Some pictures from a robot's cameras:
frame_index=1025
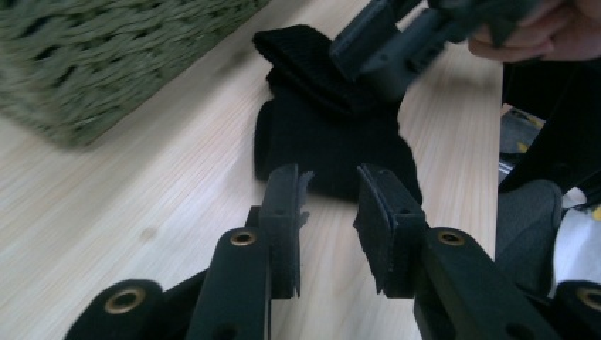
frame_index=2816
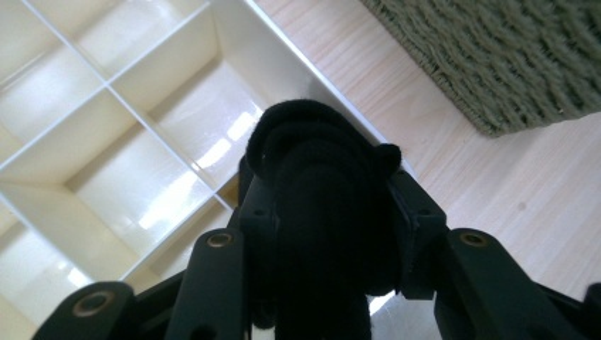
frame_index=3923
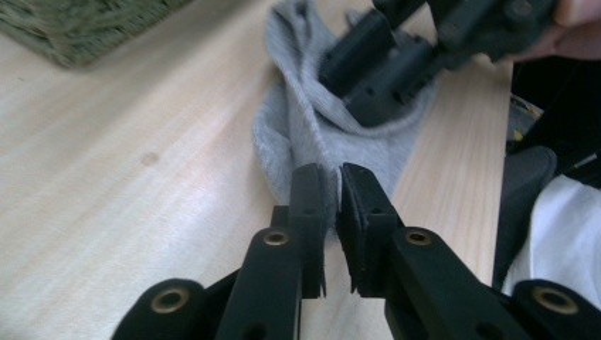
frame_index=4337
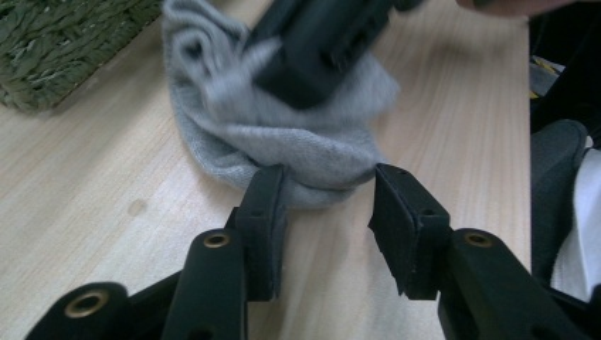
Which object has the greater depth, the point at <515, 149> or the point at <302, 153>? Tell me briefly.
That's the point at <515, 149>.

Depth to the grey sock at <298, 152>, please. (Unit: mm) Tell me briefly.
Maybe 87 millimetres.

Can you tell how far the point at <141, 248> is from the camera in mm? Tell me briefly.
I'd say 101 millimetres.

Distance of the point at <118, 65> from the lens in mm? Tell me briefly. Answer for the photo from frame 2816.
Close to 172 millimetres.

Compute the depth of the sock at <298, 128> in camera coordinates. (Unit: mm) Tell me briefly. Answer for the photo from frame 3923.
About 117 millimetres from the camera.

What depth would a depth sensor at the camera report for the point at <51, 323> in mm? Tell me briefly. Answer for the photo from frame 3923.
88 millimetres or so.

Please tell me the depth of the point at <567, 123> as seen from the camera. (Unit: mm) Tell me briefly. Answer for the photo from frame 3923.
Maybe 331 millimetres.

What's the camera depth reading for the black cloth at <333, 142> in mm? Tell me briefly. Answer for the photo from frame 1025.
The camera is 162 millimetres from the black cloth at <333, 142>.

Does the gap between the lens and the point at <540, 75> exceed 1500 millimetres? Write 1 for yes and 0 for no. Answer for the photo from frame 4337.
0

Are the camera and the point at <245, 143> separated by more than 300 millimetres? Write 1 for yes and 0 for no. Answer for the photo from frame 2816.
0

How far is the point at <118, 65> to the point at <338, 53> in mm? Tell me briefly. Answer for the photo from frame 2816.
Roughly 130 millimetres in a straight line.

